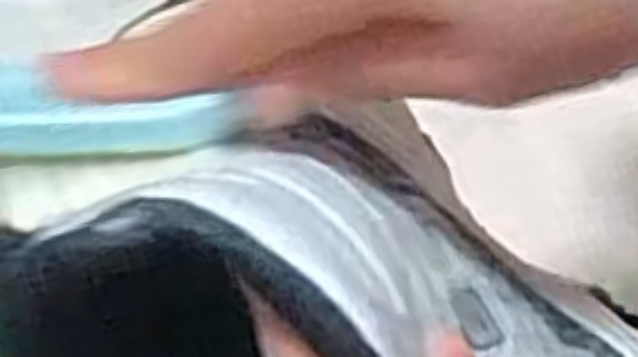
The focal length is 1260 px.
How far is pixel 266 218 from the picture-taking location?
249 millimetres

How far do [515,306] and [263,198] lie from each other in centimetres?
8.9

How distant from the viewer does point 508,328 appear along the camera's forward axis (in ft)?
1.006

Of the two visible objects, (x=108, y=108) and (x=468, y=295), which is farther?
(x=468, y=295)

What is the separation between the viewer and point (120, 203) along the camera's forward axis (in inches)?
9.86

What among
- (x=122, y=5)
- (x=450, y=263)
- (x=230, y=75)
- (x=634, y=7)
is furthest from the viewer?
(x=122, y=5)

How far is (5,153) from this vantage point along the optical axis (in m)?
0.267

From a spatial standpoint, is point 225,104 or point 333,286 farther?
point 225,104

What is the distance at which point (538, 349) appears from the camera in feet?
1.029

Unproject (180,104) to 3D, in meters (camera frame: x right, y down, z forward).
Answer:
(-0.029, -0.016, 0.269)

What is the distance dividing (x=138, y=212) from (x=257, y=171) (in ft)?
0.102

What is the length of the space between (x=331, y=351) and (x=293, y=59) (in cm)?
6.2

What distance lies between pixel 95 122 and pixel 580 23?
0.102 metres

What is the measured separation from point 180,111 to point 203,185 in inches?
0.79

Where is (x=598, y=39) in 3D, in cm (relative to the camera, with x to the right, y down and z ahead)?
(5.3, -2.6, 24.0)

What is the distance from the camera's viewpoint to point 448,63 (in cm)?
24.8

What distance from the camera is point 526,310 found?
31.9cm

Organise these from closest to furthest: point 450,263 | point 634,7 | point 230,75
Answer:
point 634,7 → point 230,75 → point 450,263

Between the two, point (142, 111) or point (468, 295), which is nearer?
point (142, 111)

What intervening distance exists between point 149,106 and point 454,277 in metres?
0.083

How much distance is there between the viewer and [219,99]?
0.269 meters

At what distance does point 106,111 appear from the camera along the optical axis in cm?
26.8

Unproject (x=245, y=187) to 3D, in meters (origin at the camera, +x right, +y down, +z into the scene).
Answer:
(-0.015, 0.002, 0.259)
